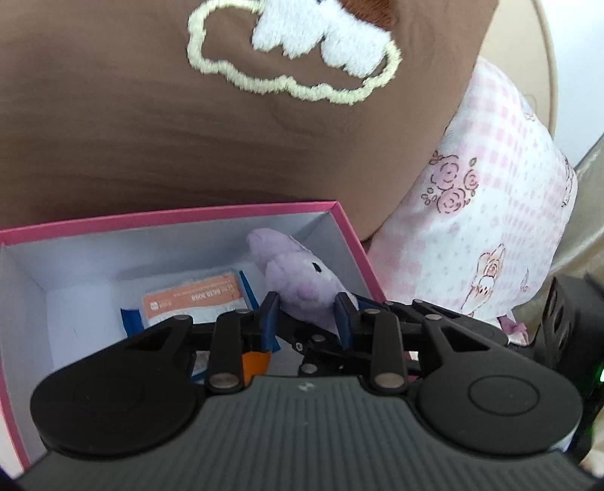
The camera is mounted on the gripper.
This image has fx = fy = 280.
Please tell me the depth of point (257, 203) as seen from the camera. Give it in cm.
20.4 centimetres

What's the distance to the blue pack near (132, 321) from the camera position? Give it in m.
0.192 metres

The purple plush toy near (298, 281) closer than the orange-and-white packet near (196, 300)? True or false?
true

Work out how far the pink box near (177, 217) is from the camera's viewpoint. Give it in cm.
16.6 centimetres

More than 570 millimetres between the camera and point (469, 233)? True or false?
false

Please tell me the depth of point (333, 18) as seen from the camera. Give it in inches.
5.6 inches

